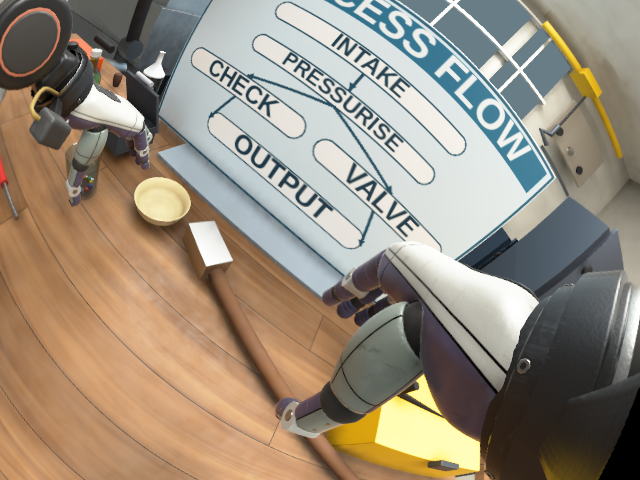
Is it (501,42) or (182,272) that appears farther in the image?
(501,42)

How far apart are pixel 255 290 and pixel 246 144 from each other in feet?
1.06

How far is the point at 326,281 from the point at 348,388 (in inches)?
19.98

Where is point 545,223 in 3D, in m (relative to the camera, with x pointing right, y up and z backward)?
(1.755, 0.128, -1.381)

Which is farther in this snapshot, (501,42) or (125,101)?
(501,42)

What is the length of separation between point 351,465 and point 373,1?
847 millimetres

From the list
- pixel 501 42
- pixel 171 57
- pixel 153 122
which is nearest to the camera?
pixel 153 122

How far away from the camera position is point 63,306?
0.680 feet

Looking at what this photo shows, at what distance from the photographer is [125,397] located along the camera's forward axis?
0.21m

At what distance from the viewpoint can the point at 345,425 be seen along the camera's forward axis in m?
0.33

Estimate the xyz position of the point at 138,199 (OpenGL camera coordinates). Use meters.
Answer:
(-0.338, 0.076, -0.376)

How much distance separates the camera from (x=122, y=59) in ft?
2.57

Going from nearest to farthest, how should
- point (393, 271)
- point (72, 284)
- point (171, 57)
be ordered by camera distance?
point (393, 271) → point (72, 284) → point (171, 57)

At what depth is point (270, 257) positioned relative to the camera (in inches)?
20.84

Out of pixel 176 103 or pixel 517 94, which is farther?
pixel 517 94

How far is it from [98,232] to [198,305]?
0.724 ft

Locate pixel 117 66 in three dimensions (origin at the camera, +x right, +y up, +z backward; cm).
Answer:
(-92.8, 79.6, -67.3)

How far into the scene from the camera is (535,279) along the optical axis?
122.1cm

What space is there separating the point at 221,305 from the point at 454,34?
289.8 centimetres

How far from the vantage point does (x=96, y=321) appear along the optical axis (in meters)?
0.24

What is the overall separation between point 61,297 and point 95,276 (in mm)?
68

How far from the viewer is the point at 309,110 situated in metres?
0.45

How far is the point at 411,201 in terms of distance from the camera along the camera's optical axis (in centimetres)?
48.3
